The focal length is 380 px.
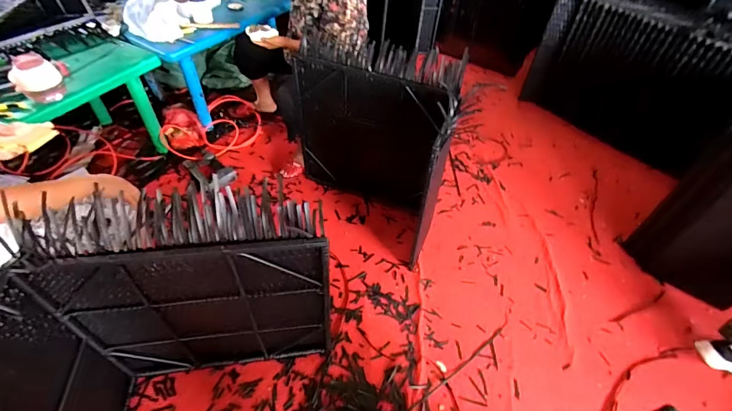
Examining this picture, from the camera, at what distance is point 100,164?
5.885 feet

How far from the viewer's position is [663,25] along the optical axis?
1.687 m

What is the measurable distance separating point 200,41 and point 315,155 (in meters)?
0.713

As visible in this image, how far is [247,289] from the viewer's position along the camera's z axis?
91.7cm

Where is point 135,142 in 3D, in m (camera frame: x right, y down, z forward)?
(-1.159, -0.319, 1.920)

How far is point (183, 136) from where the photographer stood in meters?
1.892

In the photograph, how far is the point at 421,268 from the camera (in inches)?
58.19

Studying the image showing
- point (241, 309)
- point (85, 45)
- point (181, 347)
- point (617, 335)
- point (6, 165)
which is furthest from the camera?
point (6, 165)

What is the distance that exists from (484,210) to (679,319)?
78.3 centimetres

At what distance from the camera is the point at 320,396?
117.3 centimetres

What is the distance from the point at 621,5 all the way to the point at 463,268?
145.5cm

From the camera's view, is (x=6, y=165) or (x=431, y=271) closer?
(x=431, y=271)

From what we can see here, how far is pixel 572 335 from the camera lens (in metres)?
1.325

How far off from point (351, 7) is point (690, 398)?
1.802 metres

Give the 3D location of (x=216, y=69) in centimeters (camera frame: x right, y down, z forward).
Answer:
(-86.8, -79.1, 222.3)

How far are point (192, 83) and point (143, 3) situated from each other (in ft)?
1.192

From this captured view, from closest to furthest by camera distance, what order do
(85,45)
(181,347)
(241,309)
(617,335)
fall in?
(241,309) < (181,347) < (617,335) < (85,45)

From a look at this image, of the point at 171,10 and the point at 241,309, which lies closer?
the point at 241,309

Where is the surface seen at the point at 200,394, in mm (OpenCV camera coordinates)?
(-501, 576, 1160)

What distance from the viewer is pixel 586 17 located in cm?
188.9

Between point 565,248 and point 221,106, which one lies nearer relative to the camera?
point 565,248

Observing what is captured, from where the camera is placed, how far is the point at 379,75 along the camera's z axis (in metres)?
1.297

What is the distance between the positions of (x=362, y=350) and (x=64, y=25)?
174.0 cm
